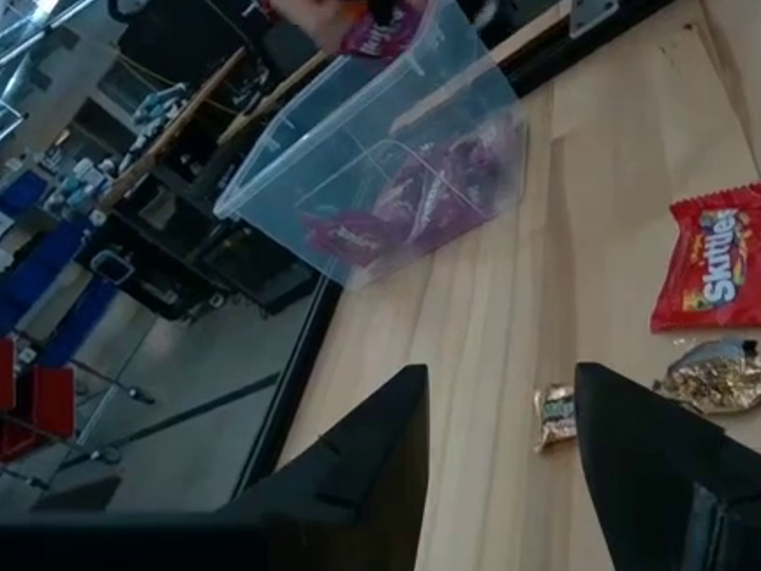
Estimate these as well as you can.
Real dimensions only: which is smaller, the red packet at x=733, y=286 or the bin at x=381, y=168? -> the red packet
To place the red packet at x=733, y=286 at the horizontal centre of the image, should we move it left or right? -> left
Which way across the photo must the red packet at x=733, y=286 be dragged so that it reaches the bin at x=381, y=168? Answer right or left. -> left
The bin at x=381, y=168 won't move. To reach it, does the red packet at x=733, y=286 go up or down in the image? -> up
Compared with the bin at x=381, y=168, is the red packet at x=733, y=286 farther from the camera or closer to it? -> closer
